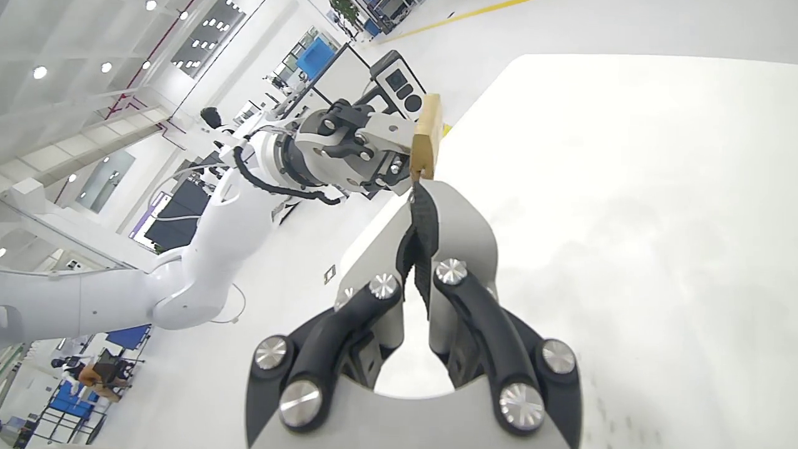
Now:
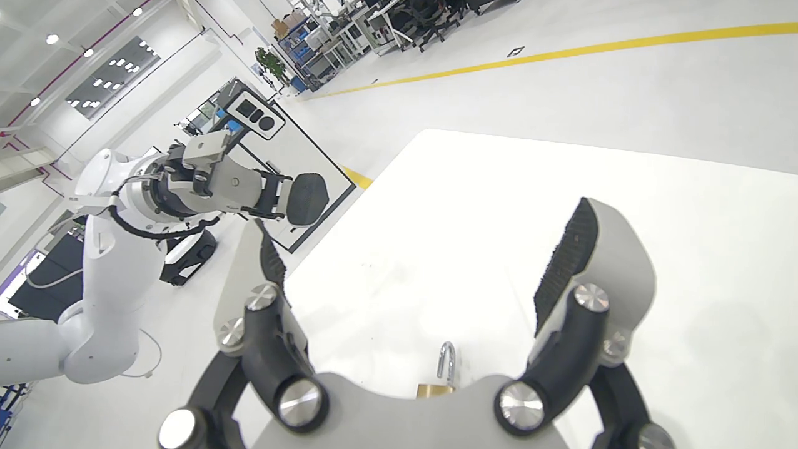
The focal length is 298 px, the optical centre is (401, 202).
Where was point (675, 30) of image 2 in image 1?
out of view
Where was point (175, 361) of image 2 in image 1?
[273, 292]
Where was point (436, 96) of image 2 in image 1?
[527, 24]
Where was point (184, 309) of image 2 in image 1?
[281, 250]
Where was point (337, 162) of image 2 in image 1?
hidden
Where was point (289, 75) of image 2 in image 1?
[362, 19]
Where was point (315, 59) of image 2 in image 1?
out of view
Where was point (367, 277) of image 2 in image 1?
hidden
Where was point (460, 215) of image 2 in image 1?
[579, 164]
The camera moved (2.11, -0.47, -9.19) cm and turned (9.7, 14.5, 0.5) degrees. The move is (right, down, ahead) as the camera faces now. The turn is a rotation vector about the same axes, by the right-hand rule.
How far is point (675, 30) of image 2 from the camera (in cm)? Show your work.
In image 1: out of view, so can't triangulate
Depth by eye ~ 150.6 cm
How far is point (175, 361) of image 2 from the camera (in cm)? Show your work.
In image 1: (273, 292)
Lens distortion: too large to triangulate
Depth by eye ~ 242.1 cm
